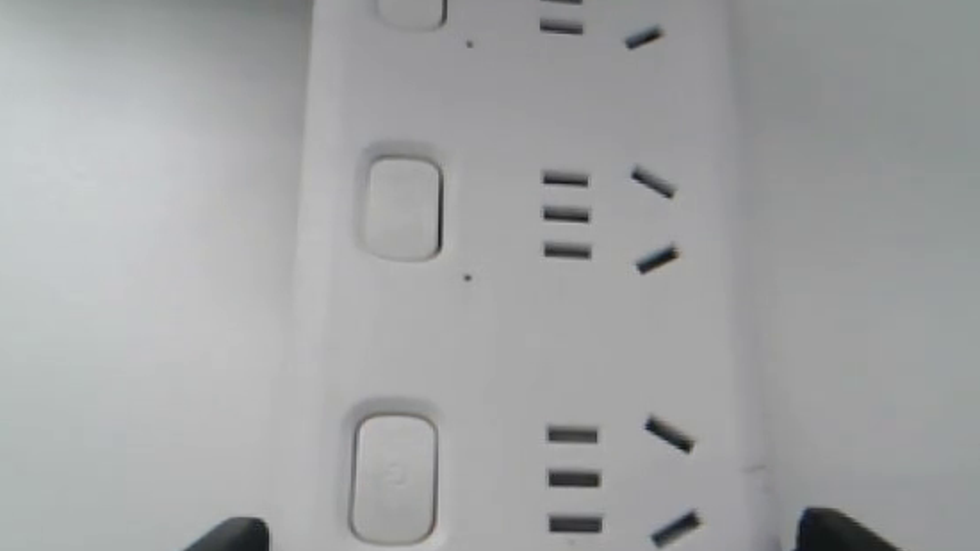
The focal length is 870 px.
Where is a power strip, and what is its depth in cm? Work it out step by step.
Location: (522, 534)
Edge pixels: (289, 361), (747, 361)
Size in the image = 747 - 289 = 458 px
True size: about 6.7 cm
Distance from the camera = focal length * true size / size in the image = 870 * 6.7 / 458 = 12.7 cm
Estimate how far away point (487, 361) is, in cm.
12.5
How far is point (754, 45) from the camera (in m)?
0.189
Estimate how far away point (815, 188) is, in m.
0.180
